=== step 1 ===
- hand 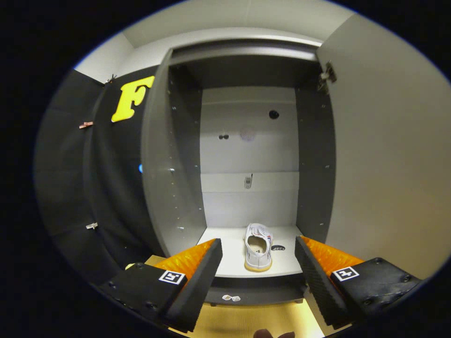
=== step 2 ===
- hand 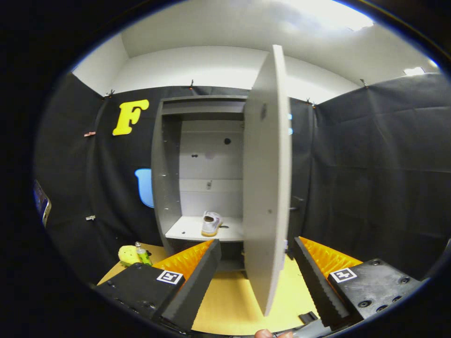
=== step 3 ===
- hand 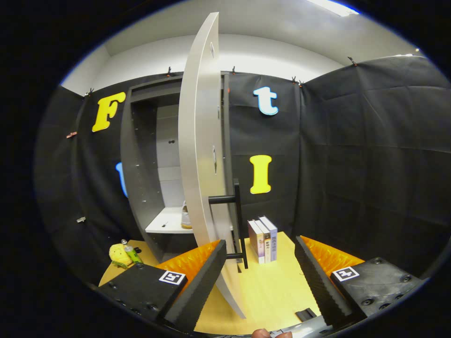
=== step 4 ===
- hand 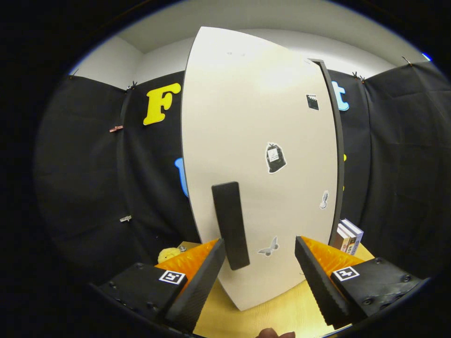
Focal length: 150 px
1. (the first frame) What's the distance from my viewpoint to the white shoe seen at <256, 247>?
0.340m
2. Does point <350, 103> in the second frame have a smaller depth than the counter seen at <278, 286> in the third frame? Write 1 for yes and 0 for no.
0
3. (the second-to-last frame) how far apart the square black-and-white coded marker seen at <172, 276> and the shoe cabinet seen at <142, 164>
0.602m
